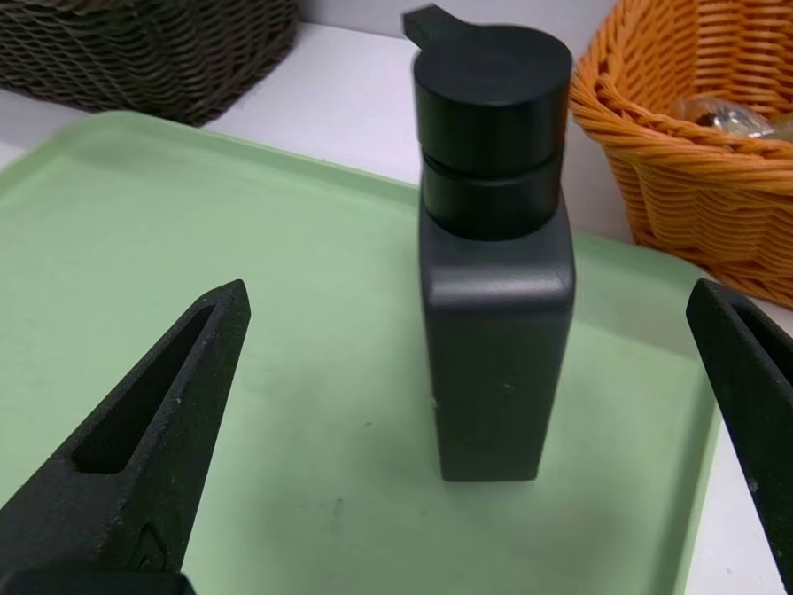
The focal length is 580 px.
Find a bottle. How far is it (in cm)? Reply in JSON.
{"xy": [488, 69], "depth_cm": 10.9}
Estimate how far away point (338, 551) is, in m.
0.189
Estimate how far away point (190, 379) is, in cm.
8.6
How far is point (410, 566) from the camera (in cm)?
18.5
